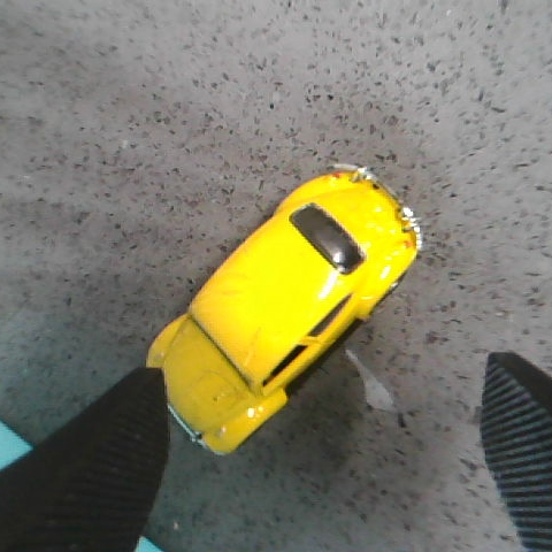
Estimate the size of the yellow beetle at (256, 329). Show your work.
Physical span ≈ 10.8 cm
Opposite edges: (174, 417), (389, 191)
Span in the image = √((389 - 174)² + (417 - 191)²) = 312 px
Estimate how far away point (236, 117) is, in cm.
21.7
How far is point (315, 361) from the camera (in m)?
0.204
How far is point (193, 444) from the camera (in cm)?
21.7
